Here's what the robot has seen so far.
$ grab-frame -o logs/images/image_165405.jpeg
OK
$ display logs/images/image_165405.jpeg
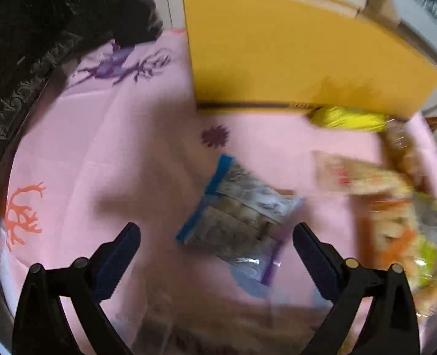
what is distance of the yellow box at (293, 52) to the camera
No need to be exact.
Somewhere near 0.11 meters.
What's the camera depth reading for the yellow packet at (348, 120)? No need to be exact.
0.15 meters, roughly.
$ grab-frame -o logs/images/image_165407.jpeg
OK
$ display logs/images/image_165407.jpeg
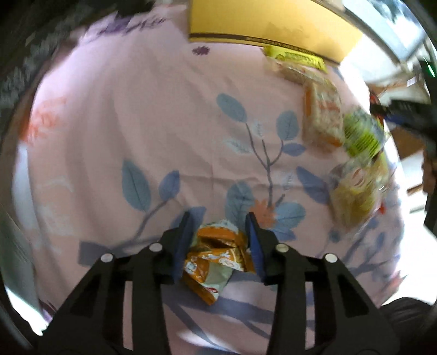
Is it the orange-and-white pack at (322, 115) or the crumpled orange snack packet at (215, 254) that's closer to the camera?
The crumpled orange snack packet is the nearer one.
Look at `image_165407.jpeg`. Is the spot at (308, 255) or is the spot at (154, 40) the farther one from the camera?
It would be the spot at (154, 40).
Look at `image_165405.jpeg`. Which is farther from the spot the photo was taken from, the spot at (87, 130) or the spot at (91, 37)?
That would be the spot at (91, 37).
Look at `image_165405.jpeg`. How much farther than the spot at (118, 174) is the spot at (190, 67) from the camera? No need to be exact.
Something like 0.07 meters.
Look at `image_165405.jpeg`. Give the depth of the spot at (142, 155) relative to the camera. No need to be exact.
Around 0.16 meters.
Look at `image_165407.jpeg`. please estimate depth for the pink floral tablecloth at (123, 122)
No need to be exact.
I'd estimate 0.14 meters.
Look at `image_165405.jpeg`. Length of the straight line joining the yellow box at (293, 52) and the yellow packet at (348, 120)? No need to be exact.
roughly 0.09 meters
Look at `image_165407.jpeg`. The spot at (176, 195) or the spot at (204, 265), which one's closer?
I'd say the spot at (204, 265).
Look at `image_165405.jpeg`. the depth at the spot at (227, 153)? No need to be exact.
The camera is 0.16 meters from the spot at (227, 153).
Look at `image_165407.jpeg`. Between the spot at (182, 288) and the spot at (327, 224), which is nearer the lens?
The spot at (182, 288) is in front.
